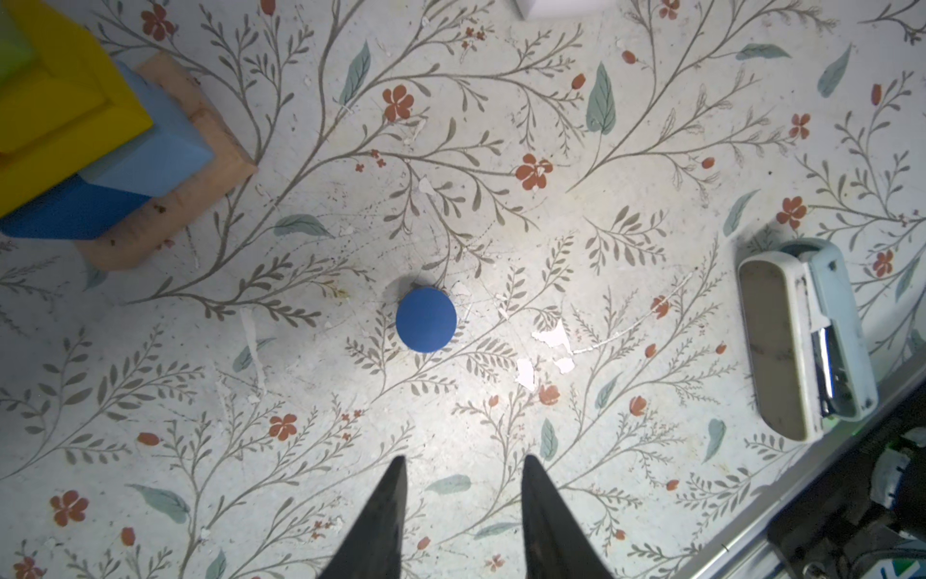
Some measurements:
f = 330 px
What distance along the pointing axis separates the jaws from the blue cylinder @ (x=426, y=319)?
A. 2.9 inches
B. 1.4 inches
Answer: A.
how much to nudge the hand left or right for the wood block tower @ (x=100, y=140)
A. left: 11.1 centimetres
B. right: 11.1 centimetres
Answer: A.
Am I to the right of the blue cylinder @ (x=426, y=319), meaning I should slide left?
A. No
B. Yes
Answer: B.
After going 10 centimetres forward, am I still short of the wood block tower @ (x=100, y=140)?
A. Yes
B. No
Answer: B.
